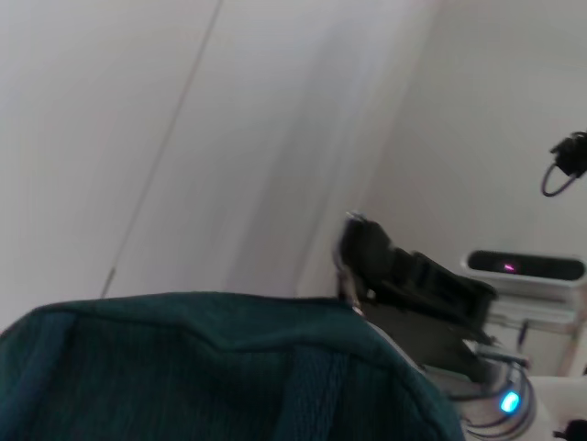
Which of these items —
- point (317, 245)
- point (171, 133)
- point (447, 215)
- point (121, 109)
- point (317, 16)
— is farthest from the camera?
point (447, 215)

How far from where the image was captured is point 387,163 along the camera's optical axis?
1541 millimetres

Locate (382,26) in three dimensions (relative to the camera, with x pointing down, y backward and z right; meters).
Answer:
(-0.404, -1.154, 0.195)

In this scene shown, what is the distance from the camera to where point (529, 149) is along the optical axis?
4.921 ft

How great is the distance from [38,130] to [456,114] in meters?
1.289

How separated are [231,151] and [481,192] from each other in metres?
0.957

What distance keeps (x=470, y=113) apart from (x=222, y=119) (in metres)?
1.023

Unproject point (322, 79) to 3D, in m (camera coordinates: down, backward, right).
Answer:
(-0.245, -0.955, 0.059)

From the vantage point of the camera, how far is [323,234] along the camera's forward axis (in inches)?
51.41

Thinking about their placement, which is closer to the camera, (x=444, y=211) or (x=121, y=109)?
(x=121, y=109)

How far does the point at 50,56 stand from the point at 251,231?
52.0cm

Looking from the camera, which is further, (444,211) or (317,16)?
(444,211)

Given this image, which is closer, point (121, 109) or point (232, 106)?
point (121, 109)

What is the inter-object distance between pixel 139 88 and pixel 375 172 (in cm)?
107.8

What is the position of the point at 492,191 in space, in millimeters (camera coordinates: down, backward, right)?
(-85, -1499, 547)

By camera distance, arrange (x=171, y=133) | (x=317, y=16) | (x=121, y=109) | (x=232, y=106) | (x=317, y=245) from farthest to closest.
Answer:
1. (x=317, y=245)
2. (x=317, y=16)
3. (x=232, y=106)
4. (x=171, y=133)
5. (x=121, y=109)

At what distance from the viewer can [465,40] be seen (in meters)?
1.551

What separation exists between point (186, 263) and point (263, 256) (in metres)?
0.270

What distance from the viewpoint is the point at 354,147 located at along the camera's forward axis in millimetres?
1294

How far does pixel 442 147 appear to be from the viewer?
1528 mm

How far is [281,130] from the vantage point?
0.877 meters

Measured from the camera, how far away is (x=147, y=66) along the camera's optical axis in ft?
1.753

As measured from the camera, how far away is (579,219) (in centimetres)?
146.8
